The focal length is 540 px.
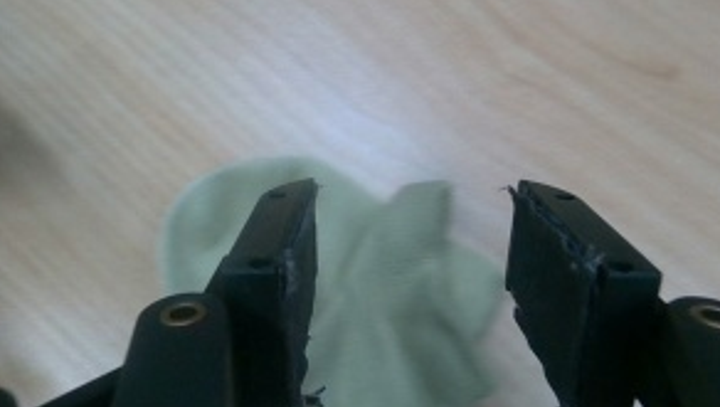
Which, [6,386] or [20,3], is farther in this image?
[20,3]

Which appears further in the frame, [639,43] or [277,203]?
[639,43]

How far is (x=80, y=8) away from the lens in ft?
0.67

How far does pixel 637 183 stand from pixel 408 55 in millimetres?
94

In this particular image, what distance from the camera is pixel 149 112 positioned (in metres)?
0.19

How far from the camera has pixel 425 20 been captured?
21.0 centimetres

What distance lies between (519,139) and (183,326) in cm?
15.1

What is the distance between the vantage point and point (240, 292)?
2.94 inches

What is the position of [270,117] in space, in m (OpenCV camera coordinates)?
(-0.032, -0.031, 0.190)

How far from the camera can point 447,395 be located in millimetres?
157

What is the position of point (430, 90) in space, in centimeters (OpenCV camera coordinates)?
(2.6, -4.2, 19.7)

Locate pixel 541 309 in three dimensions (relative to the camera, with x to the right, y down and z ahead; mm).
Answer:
(31, 18, 91)

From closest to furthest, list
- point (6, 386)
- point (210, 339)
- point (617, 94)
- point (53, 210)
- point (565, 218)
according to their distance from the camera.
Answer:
1. point (210, 339)
2. point (565, 218)
3. point (6, 386)
4. point (53, 210)
5. point (617, 94)

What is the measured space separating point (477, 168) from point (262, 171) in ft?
0.24

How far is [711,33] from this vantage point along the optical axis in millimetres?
215

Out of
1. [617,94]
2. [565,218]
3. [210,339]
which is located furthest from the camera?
[617,94]

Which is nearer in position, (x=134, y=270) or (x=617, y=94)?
(x=134, y=270)

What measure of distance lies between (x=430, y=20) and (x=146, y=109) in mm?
112

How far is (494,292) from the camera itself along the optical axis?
170mm

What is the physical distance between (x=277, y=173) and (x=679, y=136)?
0.480 feet

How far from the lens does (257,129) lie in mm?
188

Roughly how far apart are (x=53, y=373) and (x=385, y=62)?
0.15 m

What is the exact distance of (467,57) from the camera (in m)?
0.20
